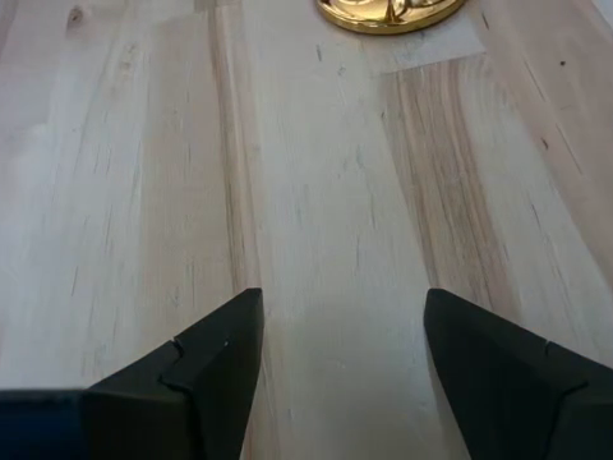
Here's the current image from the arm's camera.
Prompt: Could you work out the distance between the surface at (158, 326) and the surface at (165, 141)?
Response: 70 mm

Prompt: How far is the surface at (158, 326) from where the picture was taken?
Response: 121 mm

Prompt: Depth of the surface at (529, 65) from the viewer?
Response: 142 mm

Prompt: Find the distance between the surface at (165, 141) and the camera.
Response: 154 mm

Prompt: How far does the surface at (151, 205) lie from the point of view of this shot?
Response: 142 mm

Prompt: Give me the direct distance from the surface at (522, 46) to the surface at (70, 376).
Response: 183 mm

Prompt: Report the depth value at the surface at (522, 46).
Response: 147 mm

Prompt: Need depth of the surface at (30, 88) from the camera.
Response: 181 mm

